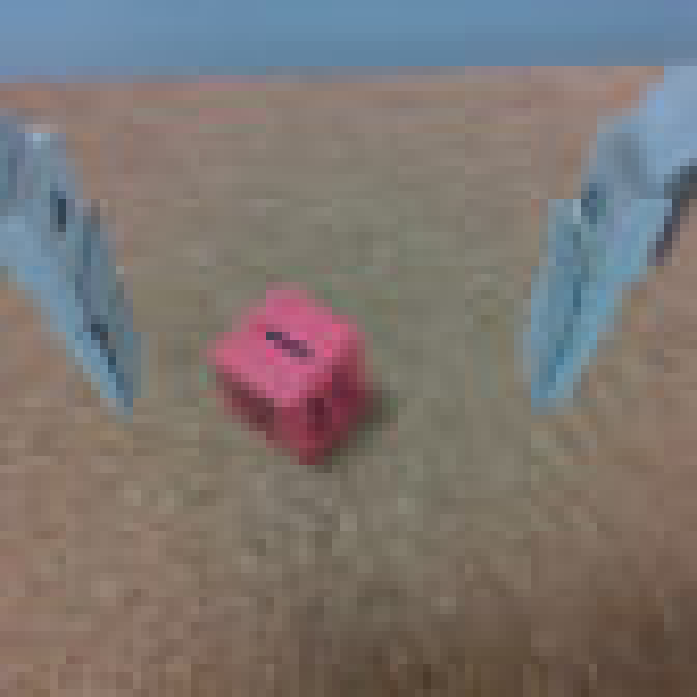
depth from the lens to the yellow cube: not found
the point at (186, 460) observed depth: 29.2 cm
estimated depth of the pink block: 26.3 cm
